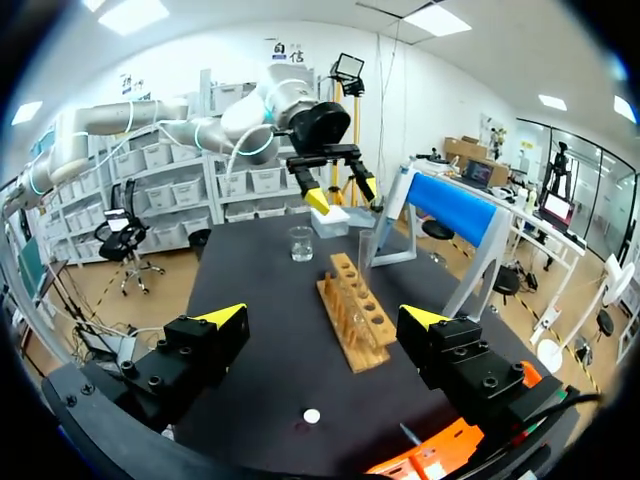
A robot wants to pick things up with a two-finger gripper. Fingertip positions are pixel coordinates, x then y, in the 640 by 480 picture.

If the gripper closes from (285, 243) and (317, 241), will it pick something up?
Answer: Yes

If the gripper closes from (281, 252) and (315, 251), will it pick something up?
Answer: No

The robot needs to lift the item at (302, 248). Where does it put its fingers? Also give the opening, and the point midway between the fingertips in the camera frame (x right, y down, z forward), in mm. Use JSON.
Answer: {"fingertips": [[286, 242], [316, 240]], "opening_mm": 83, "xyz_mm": [-64, 24, 583]}

